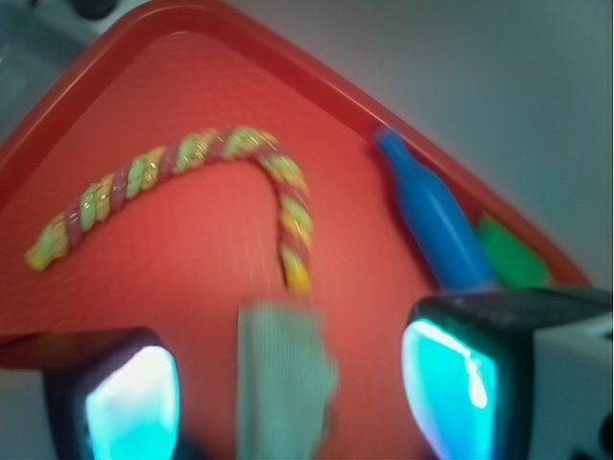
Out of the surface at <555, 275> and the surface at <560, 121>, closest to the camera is the surface at <555, 275>.
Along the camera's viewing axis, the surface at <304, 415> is 14.1 centimeters out.
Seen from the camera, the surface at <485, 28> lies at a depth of 24.8 centimeters.
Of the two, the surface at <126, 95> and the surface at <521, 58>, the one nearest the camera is the surface at <126, 95>.
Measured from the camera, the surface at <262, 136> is 18.8 centimeters away.
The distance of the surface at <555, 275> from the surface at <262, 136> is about 22.5 centimeters.
